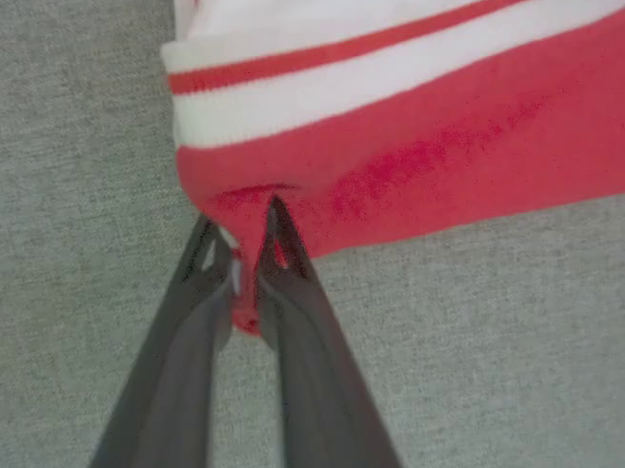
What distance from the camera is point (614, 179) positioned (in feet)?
0.485

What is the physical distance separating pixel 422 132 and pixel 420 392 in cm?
8.2

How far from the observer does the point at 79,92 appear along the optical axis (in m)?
0.113

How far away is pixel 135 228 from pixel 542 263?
4.66 inches

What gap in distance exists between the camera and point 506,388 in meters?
0.163

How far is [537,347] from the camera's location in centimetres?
16.0

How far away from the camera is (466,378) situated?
0.522ft

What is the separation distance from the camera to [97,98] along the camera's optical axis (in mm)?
114

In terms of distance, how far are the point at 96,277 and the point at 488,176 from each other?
11.5 centimetres

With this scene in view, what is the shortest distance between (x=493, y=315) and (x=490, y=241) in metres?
0.024

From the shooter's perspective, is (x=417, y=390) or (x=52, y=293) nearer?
(x=52, y=293)

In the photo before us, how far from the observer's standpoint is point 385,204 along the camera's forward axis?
0.137 meters

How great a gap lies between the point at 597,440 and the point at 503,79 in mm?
131

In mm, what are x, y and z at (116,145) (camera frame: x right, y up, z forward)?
(-53, 24, 118)

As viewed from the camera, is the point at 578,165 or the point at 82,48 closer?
the point at 82,48

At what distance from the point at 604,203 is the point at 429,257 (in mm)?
53

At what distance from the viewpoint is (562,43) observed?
0.125 metres

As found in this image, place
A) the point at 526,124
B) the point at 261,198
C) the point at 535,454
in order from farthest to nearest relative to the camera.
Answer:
the point at 535,454, the point at 526,124, the point at 261,198

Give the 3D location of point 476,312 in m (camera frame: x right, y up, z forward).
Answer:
(0.047, -0.023, 0.152)

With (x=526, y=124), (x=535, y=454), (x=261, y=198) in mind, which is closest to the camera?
(x=261, y=198)

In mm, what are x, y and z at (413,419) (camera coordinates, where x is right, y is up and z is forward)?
(30, -57, 161)

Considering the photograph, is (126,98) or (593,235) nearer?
(126,98)

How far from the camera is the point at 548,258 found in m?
0.151
